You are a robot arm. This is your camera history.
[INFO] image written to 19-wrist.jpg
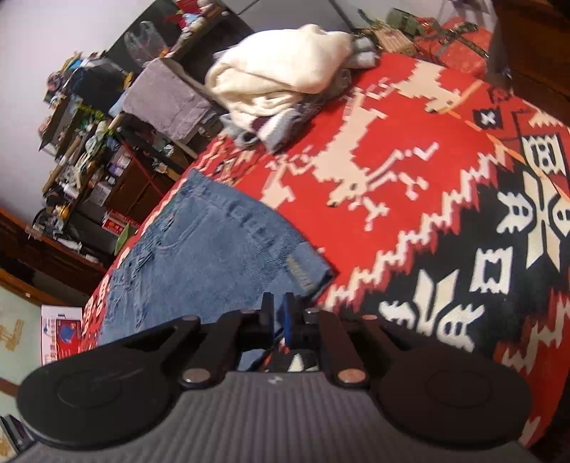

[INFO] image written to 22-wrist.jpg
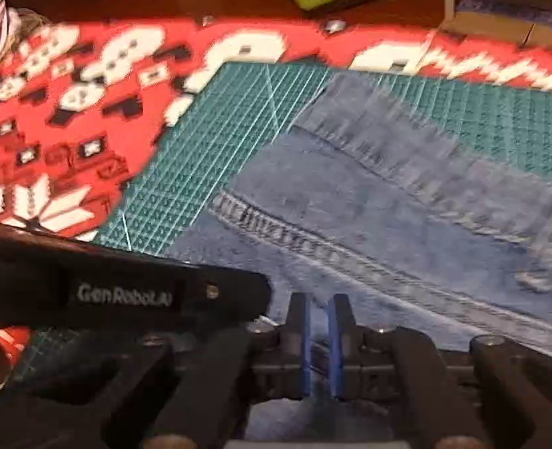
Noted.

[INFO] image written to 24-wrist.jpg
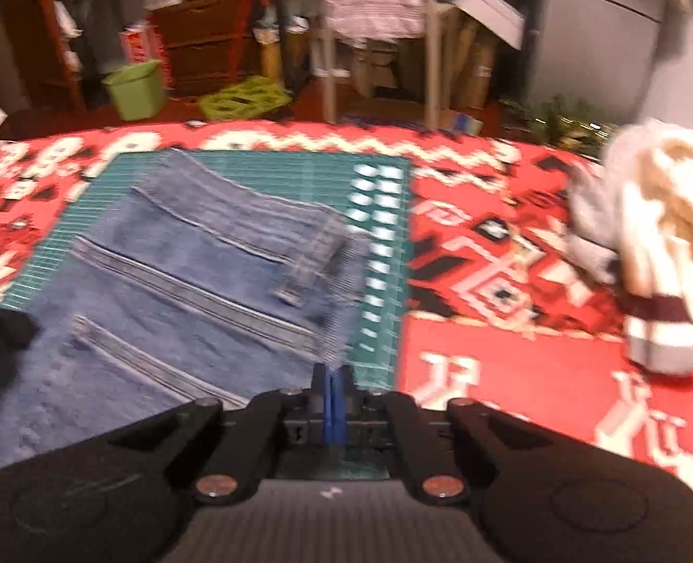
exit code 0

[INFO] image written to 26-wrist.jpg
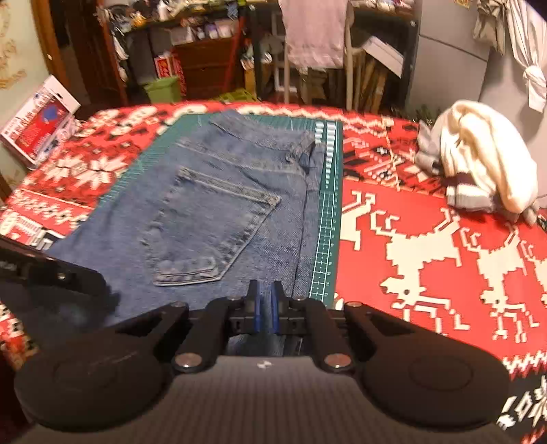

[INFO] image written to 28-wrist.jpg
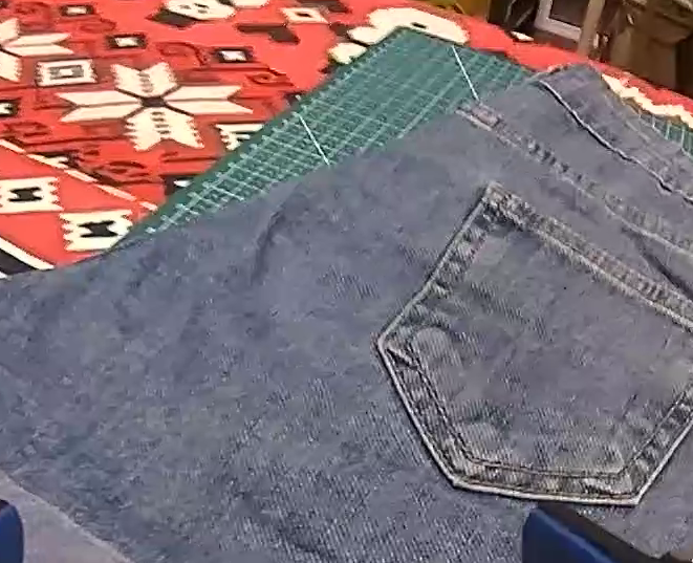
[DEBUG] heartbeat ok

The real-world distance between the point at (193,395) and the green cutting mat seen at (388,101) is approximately 9.4 inches.
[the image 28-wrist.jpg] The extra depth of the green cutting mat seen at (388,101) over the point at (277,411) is 7.4 inches.
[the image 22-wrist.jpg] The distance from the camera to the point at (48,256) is 4.1 inches.
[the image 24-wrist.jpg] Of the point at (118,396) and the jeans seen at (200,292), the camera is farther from the jeans seen at (200,292).
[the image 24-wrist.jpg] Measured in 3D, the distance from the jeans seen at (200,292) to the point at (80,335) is 2.9 inches.
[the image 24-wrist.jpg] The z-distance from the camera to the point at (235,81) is 57.6 inches.
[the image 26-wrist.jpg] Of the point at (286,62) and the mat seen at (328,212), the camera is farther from the point at (286,62).
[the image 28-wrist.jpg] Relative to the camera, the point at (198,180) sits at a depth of 13.4 inches.
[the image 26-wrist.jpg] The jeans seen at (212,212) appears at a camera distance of 9.4 inches.
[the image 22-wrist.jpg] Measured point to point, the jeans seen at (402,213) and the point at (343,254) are 1.3 inches apart.
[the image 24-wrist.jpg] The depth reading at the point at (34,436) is 5.5 inches.
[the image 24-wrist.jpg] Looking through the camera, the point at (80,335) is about 6.7 inches away.
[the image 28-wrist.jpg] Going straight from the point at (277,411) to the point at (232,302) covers 1.9 inches.
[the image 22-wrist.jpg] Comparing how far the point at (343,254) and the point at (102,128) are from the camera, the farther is the point at (102,128).
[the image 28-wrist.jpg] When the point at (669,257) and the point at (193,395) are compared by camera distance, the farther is the point at (669,257).
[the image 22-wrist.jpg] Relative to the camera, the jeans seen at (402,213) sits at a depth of 8.4 inches.
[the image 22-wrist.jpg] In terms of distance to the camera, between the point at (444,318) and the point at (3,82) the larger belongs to the point at (3,82).
